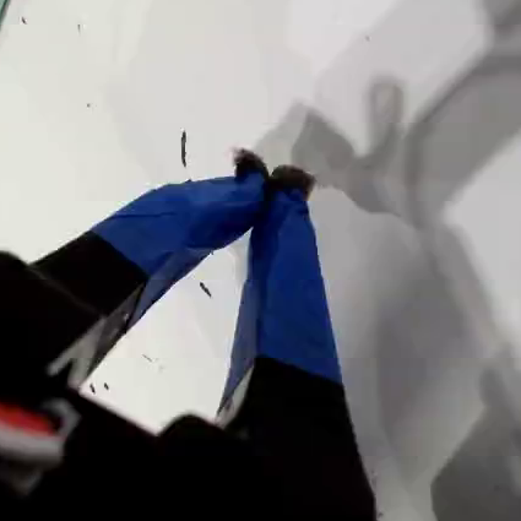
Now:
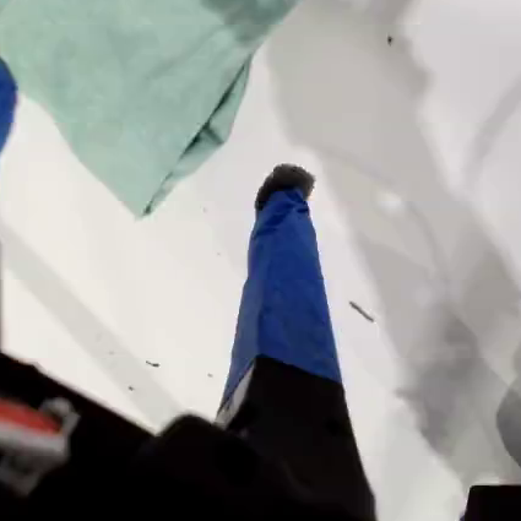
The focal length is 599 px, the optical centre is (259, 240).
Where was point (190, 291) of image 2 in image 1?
[21, 203]
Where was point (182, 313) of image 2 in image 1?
[12, 234]
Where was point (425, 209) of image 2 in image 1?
[322, 96]
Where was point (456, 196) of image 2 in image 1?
[375, 75]
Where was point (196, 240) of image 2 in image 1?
[27, 127]
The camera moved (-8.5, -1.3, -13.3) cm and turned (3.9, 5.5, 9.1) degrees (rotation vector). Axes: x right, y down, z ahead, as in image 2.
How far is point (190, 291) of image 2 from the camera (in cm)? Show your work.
Same point in image 1: (21, 203)
Lens distortion: small
With the camera's turn undone = (21, 203) rotated by (-3.9, -5.5, -9.1) degrees = (-48, 287)
Parallax in x = -48 − 190 = -238 px
Pixels from centre = -48 − 259 = -307 px
Depth = (focal length × move right − pixels from centre × move ahead) / parallax = (599 × (-8.5) − (-307) × (-13.3)) / (-238) = (-5091.5 − 4083.1) / (-238) = -9174.6 / (-238) = 38.5 cm
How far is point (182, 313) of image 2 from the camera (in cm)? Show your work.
Same point in image 1: (12, 234)
Lens distortion: small
With the camera's turn undone = (12, 234) rotated by (-3.9, -5.5, -9.1) degrees = (-54, 321)
Parallax in x = -54 − 182 = -236 px
Pixels from centre = -54 − 259 = -313 px
Depth = (focal length × move right − pixels from centre × move ahead) / parallax = (599 × (-8.5) − (-313) × (-13.3)) / (-236) = (-5091.5 − 4162.9) / (-236) = -9254.4 / (-236) = 39.2 cm
